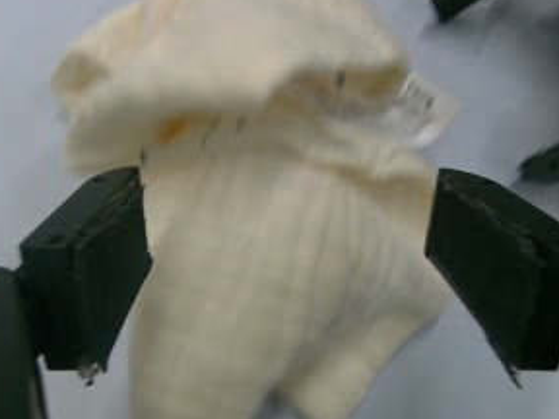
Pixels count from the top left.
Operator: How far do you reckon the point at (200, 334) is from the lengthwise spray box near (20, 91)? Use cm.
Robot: not in view
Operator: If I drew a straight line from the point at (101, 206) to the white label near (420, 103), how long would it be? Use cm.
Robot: 15.7 centimetres
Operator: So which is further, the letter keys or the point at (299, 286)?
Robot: can't see any letter keys
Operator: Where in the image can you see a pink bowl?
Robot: pink bowl not found
